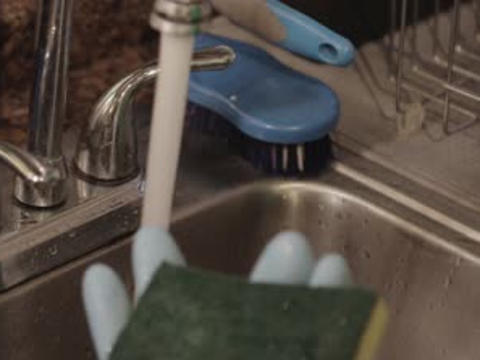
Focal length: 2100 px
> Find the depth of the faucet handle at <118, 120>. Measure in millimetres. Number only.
1118
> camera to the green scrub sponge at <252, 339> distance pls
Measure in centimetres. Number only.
84
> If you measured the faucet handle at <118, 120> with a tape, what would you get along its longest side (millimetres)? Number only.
101
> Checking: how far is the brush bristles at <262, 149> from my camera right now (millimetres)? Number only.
1192
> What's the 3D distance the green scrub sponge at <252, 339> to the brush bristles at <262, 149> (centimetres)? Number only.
37
